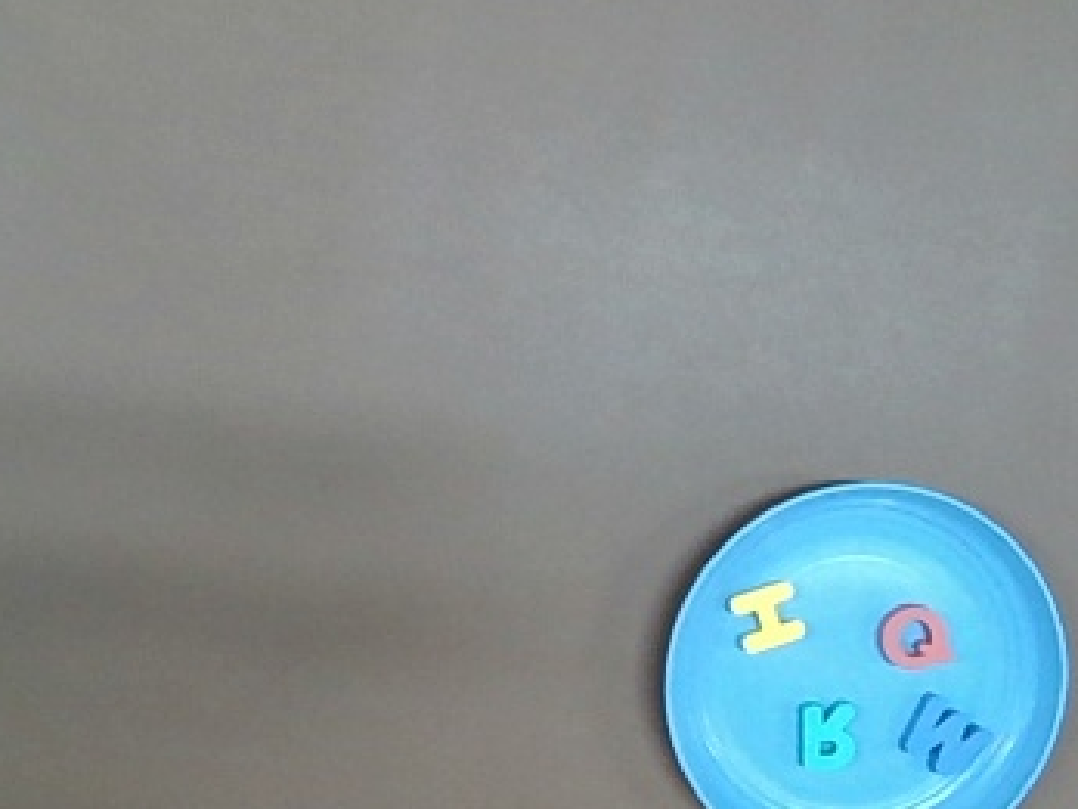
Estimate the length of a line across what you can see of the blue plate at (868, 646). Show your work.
Physical size ~ 19.6 cm
Edge pixels: (667, 681), (1067, 681)
Size in the image = 1067 - 667 = 400 px
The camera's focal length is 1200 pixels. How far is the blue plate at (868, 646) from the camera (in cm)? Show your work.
Depth = focal length * physical size / size in the image = 1200 * 19.6 / 400 = 58.8 cm
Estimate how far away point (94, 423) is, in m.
0.580
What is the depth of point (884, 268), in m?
0.581
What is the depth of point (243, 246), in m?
0.573
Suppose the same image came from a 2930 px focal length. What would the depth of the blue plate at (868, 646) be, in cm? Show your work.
Depth = focal length * physical size / size in the image = 2930 * 19.6 / 400 = 143.6 cm
